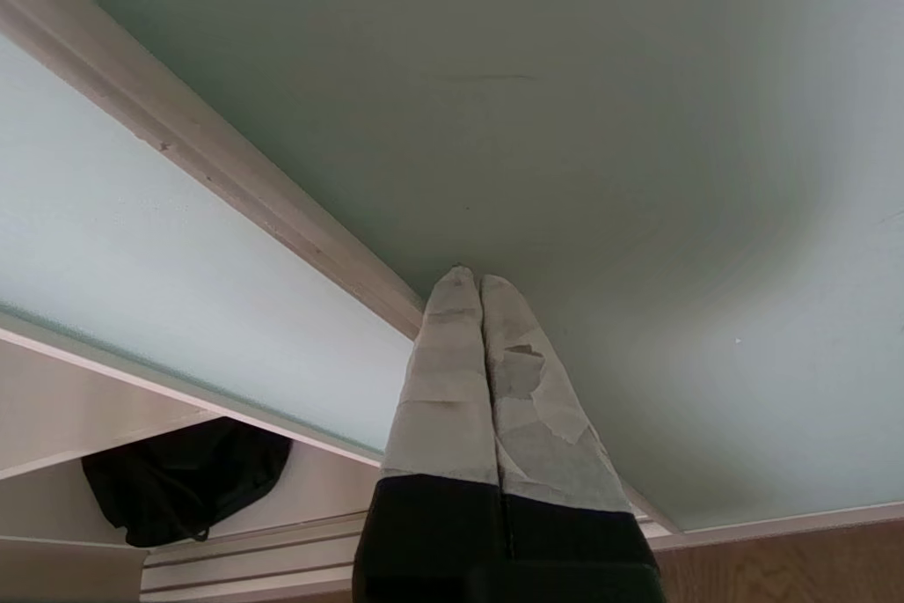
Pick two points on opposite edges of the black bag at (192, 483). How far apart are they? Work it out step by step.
True span ≈ 32.8 cm
Endpoints: (102, 510), (286, 457)
Apparent span = √((286 − 102)² + (510 − 457)²) = 191 px
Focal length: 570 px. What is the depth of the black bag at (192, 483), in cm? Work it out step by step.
Depth = focal length × true span / apparent span = 570 × 32.8 / 191 = 97.9 cm
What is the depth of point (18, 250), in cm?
17.4
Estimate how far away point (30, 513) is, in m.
0.864
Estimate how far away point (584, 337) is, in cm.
23.5
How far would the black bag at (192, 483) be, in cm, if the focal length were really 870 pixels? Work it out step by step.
Depth = focal length × true span / apparent span = 870 × 32.8 / 191 = 149.4 cm
